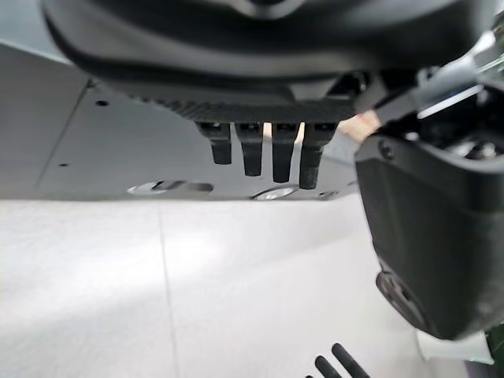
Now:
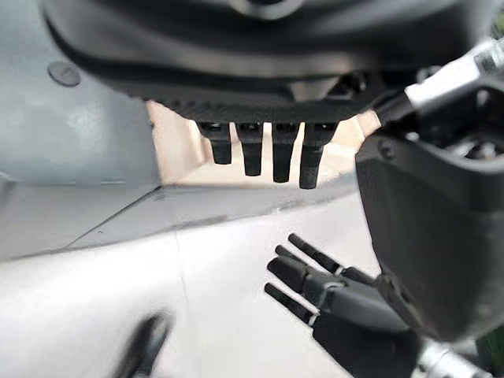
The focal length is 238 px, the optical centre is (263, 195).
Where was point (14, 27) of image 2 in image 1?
out of view
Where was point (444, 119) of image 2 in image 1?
on the gripper
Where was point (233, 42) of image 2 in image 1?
on the gripper
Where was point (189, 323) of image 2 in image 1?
[170, 304]
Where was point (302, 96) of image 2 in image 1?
on the gripper
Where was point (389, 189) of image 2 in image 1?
on the gripper
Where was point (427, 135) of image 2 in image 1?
on the gripper
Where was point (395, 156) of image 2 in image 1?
on the gripper
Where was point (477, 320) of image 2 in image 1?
on the gripper
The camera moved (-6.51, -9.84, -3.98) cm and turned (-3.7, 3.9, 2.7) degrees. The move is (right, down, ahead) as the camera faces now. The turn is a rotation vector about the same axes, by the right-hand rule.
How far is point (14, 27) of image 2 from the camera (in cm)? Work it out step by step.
Match in image 1: out of view, so can't triangulate
Depth ≈ 20.1 cm
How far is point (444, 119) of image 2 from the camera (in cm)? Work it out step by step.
Match in image 1: it moves with the camera, so can't triangulate
Depth ≈ 6.3 cm
